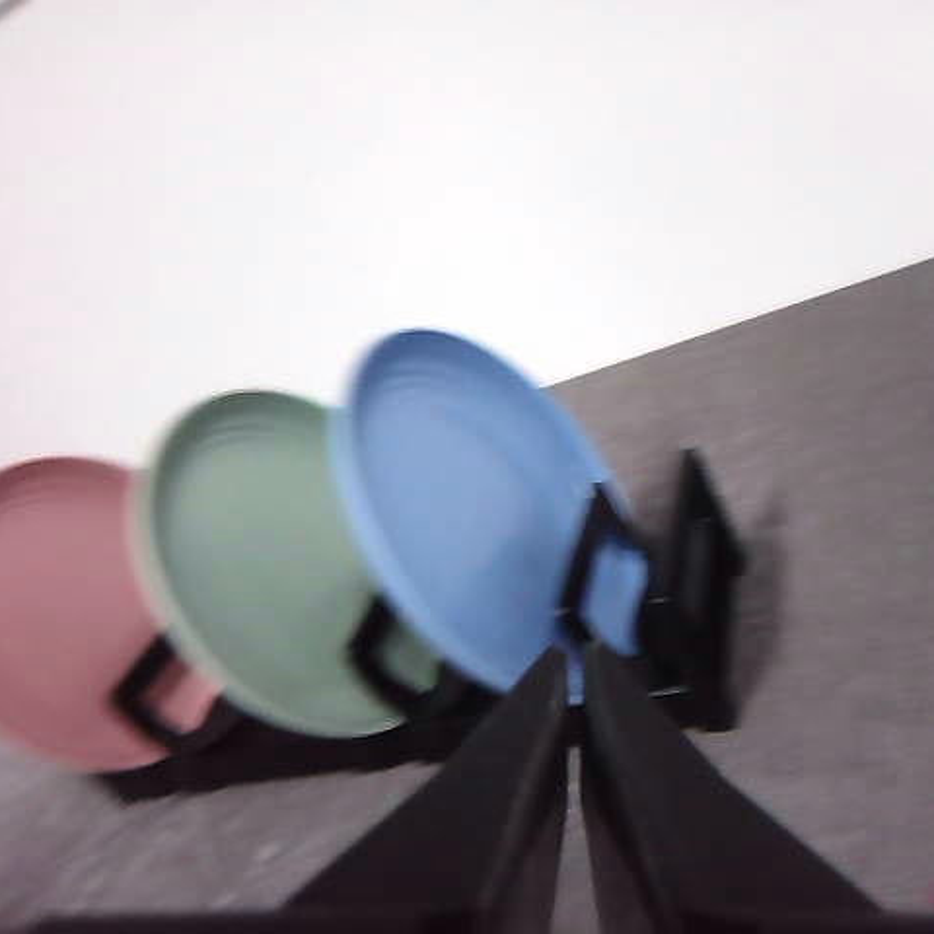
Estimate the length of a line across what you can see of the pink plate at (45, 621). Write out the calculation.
Physical size: about 18.1 cm
Opposite edges: (36, 461), (54, 760)
Apparent size = sqrt((54 - 36)^2 + (760 - 461)^2) = 300 px
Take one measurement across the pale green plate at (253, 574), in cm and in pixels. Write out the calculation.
Physical size: about 17.6 cm
Opposite edges: (208, 401), (297, 730)
Apparent size = sqrt((297 - 208)^2 + (730 - 401)^2) = 341 px
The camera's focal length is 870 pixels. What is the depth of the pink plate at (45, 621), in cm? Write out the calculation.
Depth = focal length * physical size / apparent size = 870 * 18.1 / 300 = 52.5 cm
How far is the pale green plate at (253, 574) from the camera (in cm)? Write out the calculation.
Depth = focal length * physical size / apparent size = 870 * 17.6 / 341 = 44.9 cm
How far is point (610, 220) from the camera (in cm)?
72.9
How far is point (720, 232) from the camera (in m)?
0.714
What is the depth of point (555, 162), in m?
0.714
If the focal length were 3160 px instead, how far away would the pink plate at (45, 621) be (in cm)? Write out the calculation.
Depth = focal length * physical size / apparent size = 3160 * 18.1 / 300 = 190.7 cm
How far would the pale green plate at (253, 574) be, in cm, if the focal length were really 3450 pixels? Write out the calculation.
Depth = focal length * physical size / apparent size = 3450 * 17.6 / 341 = 178.1 cm
